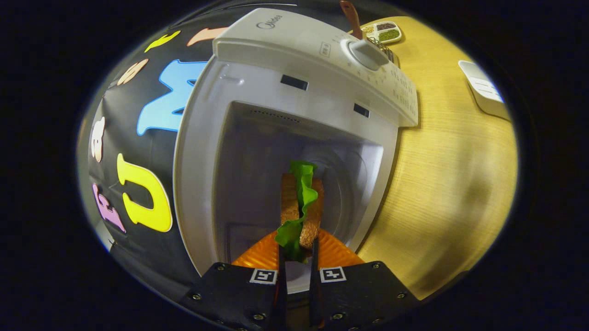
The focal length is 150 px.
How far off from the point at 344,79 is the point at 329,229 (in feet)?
0.799

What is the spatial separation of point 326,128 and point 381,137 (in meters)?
0.078

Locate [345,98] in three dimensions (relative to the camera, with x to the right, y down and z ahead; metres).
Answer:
(0.048, -0.077, 0.121)

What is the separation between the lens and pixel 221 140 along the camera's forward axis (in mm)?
89

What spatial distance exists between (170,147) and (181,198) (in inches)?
15.93

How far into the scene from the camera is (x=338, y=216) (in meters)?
0.221

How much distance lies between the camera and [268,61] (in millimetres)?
77

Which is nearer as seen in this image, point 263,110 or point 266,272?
point 266,272

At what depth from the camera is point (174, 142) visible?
13.25 inches

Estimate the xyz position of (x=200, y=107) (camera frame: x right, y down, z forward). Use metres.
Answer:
(-0.061, -0.045, 0.072)

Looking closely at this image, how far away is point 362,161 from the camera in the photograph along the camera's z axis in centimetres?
19.2

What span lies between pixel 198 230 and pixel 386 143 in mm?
230

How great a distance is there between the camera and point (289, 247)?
0.100 m

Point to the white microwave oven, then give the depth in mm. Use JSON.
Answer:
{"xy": [294, 82], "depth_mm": 98}

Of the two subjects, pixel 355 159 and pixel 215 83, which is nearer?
pixel 215 83

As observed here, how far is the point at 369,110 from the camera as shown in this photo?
13.7cm

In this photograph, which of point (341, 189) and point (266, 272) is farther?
point (341, 189)

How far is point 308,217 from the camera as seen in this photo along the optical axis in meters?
0.114
